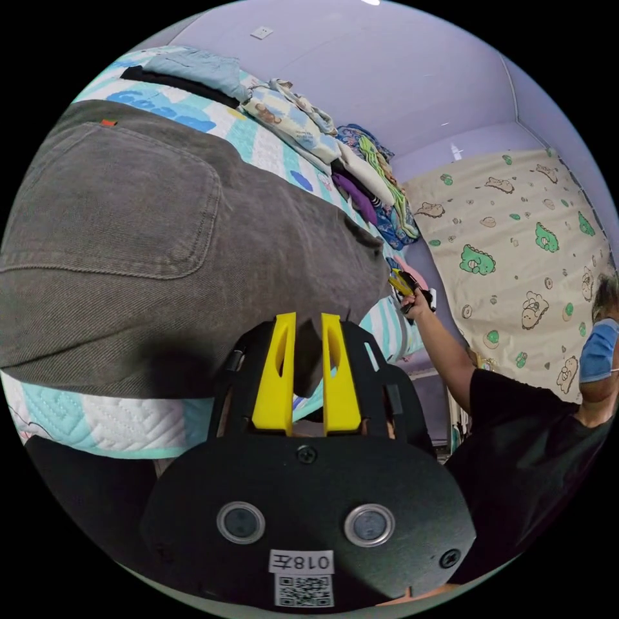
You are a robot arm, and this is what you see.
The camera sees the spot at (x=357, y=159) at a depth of 69.8cm.
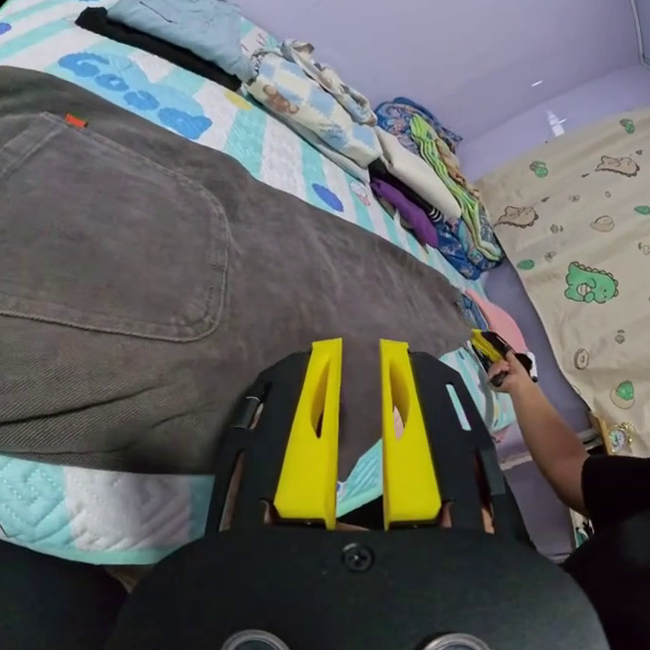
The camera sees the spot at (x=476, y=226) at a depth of 120.0cm.
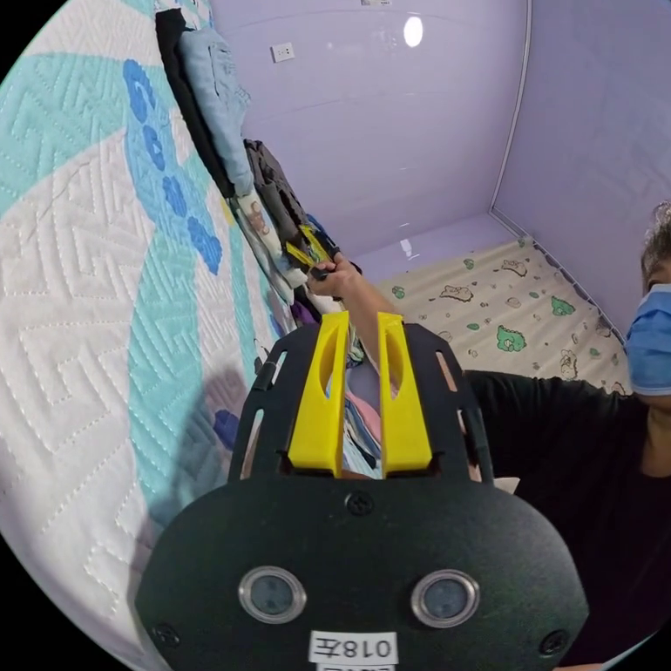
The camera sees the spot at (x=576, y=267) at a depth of 170.1cm.
